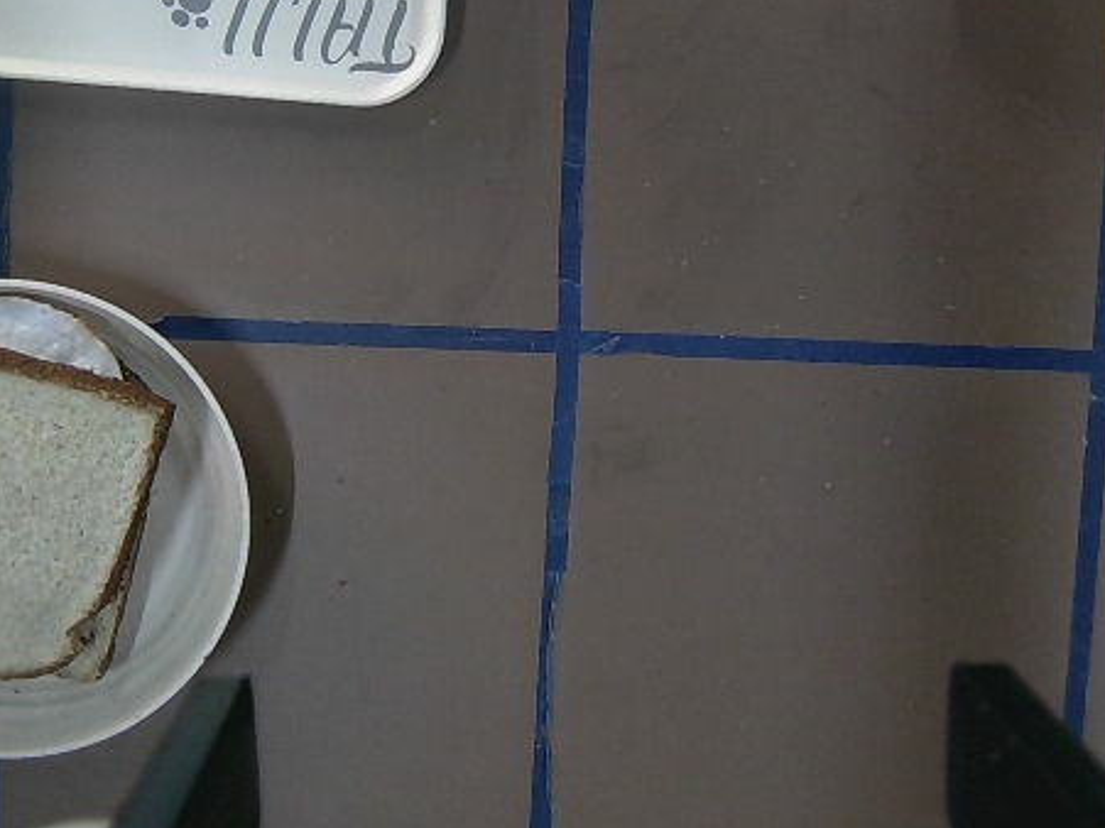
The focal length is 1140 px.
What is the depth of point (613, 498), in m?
0.501
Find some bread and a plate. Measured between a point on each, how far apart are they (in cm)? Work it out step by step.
Bread: at (11, 461), depth ≈ 44.7 cm
Plate: at (192, 564), depth ≈ 48.6 cm
Offset across the image ≈ 7.8 cm
Depth offset = 48.6 − 44.7 = 3.9 cm
Total distance = √(offset across the image² + depth offset²) = √(7.8² + 3.9²) = 8.7 cm
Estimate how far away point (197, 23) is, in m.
0.481
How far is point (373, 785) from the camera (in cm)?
50.6
